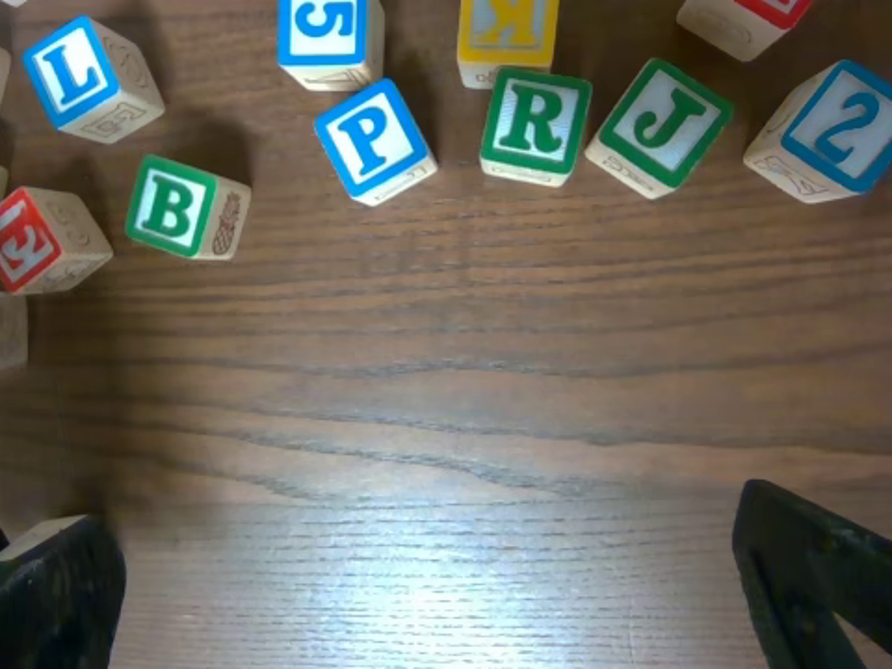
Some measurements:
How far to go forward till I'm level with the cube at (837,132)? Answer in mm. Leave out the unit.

113

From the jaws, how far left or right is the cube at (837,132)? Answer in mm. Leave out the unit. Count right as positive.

+125

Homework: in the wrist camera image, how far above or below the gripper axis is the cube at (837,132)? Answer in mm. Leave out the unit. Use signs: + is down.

-51

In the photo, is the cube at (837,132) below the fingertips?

no

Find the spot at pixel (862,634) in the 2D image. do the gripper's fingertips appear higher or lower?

higher

